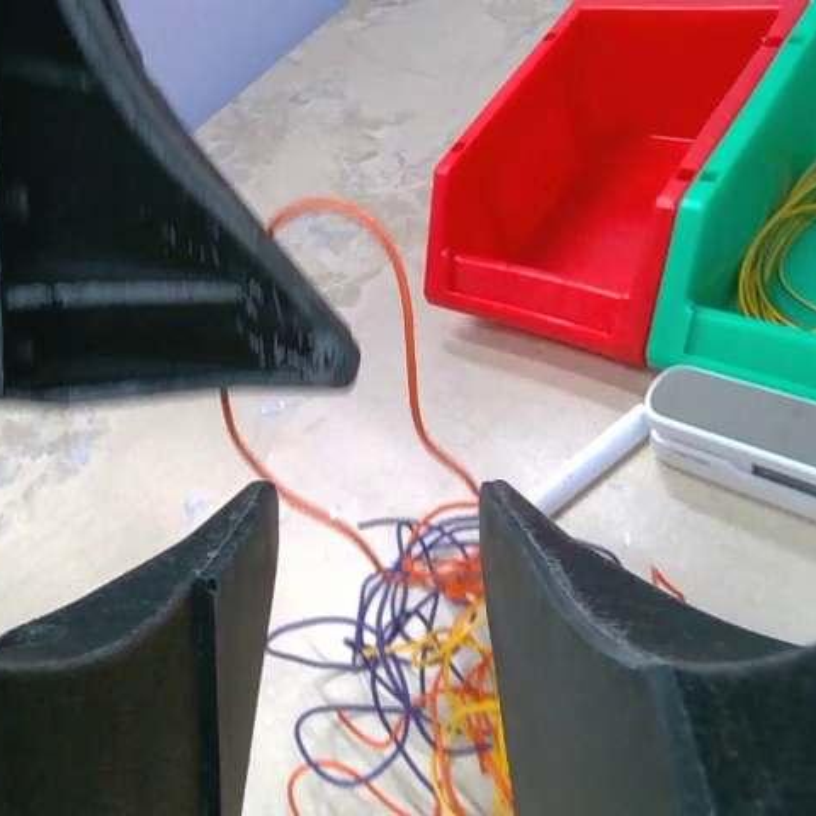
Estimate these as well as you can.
Prompt: how far till the fingertips are even with the white stick
Answer in centimeters.
Response: ~11.2 cm

Prompt: The white stick right of the gripper?
Response: yep

